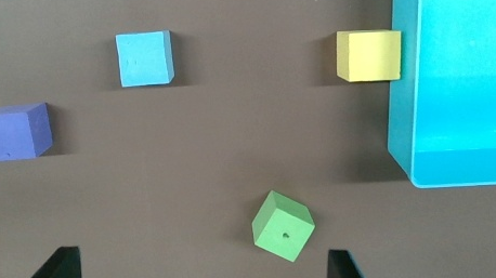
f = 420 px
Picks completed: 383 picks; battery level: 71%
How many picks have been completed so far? 383 picks
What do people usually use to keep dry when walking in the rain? An umbrella or raincoat
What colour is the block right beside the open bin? Yellow
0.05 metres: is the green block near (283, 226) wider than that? yes
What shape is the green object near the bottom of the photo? It is shaped like a cube.
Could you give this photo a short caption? Colourful blocks beside a blue bin
